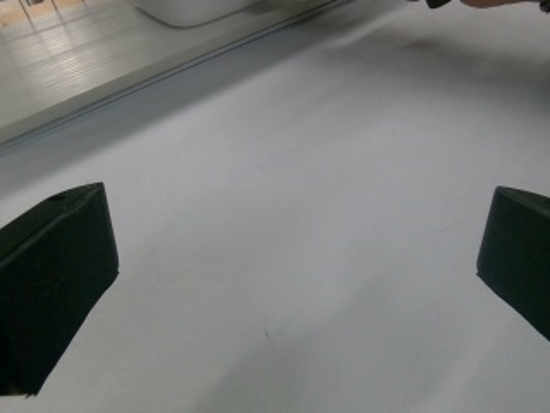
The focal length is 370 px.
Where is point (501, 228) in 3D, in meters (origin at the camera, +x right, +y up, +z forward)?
(0.052, -0.005, 0.086)

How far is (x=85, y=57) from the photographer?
0.28 metres

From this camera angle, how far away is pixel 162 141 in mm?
232

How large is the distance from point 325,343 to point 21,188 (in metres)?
0.19

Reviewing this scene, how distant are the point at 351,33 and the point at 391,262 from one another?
224 millimetres

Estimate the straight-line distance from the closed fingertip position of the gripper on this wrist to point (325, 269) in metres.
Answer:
0.07

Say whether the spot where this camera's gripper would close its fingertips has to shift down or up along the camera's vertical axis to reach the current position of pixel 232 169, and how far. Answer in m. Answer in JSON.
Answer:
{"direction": "up", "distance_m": 0.023}

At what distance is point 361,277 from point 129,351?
0.10 m

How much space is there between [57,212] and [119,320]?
9.6cm

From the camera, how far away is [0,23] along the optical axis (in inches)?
12.91

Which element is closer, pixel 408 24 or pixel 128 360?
pixel 128 360

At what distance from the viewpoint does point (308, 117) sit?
24.2cm

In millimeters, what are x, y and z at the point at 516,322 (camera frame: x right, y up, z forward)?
(97, -47, 150)

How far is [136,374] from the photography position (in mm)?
142

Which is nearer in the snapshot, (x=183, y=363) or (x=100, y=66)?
(x=183, y=363)

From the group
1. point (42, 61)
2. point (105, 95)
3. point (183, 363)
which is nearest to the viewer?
point (183, 363)

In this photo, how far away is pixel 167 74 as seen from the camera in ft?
0.92

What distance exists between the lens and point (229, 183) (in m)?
0.21

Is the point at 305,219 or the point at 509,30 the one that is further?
the point at 509,30

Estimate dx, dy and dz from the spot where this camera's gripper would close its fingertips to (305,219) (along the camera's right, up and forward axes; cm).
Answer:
(0.6, -0.4, 7.7)

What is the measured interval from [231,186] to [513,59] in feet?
0.78

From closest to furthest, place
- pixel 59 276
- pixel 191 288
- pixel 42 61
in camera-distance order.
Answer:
pixel 59 276
pixel 191 288
pixel 42 61

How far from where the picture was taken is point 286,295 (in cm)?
16.1

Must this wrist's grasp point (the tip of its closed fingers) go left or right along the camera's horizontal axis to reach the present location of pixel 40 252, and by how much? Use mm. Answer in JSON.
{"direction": "left", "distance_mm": 51}

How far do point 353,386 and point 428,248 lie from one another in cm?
7.4

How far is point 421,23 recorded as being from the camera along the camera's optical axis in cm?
32.3

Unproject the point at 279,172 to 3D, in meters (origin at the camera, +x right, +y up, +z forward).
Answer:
(0.002, 0.019, 0.210)
